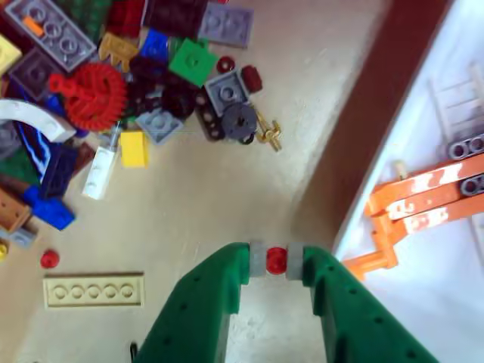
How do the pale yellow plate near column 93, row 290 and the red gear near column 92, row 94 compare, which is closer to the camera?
The red gear.
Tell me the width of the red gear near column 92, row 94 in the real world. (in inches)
1.3 inches.
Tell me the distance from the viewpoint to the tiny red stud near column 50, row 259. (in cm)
15.1 centimetres.
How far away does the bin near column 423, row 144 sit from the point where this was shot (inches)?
5.2 inches.
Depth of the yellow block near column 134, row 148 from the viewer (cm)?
13.6 centimetres.
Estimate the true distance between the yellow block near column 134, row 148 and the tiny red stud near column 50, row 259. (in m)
0.084 metres.
